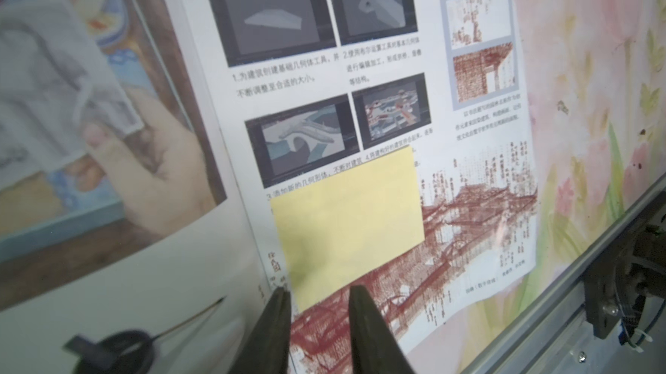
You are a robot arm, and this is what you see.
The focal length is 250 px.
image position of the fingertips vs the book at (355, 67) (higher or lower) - lower
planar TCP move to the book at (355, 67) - right: 1.5 centimeters and up: 7.2 centimeters
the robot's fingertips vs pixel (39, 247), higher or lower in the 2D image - lower
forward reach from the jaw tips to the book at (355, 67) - 5.4 centimeters
